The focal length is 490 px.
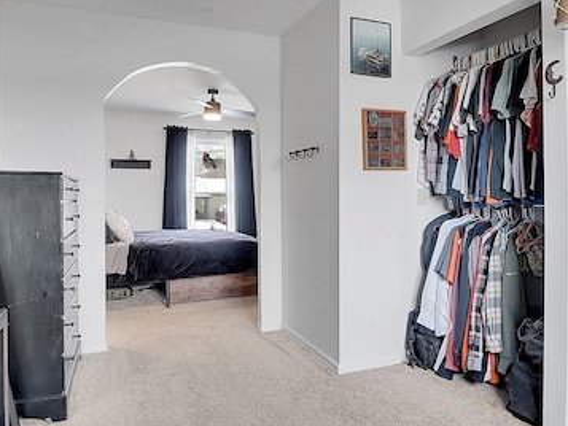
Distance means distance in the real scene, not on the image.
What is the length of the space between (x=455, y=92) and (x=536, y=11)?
644mm

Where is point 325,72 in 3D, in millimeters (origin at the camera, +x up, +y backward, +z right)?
(942, -3237, 285)

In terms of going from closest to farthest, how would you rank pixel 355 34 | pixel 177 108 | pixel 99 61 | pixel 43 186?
pixel 43 186
pixel 355 34
pixel 99 61
pixel 177 108

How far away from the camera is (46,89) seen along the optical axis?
3.54 metres

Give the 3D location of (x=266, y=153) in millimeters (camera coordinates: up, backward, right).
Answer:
(487, -3998, -125)

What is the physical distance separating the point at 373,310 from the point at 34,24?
2.97 meters

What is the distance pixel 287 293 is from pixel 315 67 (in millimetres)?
1764

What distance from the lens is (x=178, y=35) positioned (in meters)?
3.79

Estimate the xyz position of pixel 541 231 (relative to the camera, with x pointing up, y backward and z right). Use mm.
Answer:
(-102, -2597, 1438)

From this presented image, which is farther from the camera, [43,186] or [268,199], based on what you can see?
[268,199]

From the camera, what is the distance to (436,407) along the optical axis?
2.52m

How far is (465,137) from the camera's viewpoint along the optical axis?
2825 mm

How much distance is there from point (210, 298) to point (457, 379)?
296 centimetres

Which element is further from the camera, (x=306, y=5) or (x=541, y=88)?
(x=306, y=5)

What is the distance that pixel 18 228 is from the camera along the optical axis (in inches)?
101

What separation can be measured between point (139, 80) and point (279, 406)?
13.5 feet

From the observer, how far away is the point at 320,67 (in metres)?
3.31

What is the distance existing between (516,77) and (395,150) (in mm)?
931

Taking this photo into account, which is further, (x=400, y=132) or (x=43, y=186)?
(x=400, y=132)

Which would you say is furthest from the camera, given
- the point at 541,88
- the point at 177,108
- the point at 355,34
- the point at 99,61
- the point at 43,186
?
the point at 177,108

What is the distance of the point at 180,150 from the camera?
26.7ft

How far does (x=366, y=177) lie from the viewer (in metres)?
3.10

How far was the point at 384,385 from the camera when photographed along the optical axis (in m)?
2.85
